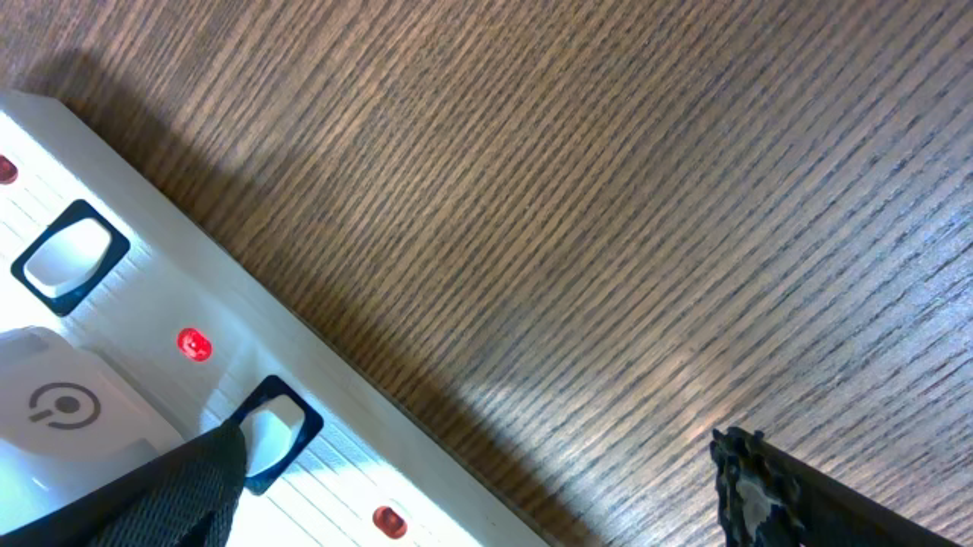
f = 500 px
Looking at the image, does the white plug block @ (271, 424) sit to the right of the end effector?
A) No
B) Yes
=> A
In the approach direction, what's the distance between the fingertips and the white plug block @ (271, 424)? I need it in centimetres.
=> 0.6 centimetres
